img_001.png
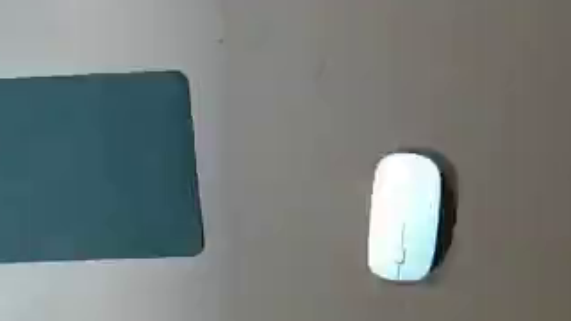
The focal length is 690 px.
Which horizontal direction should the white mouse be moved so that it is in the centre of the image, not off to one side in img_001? left
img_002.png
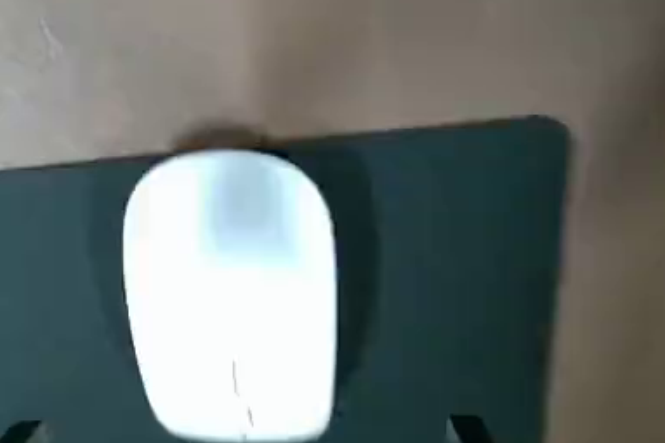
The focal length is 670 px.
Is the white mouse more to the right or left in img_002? left
